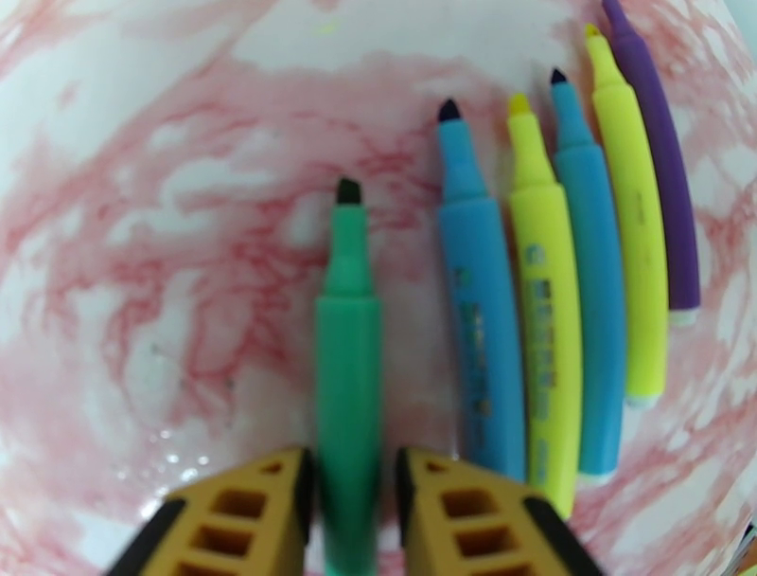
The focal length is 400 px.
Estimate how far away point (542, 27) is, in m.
0.098
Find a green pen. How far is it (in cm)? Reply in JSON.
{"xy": [348, 309], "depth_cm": 8.2}
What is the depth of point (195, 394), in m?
0.092
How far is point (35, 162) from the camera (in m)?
0.086
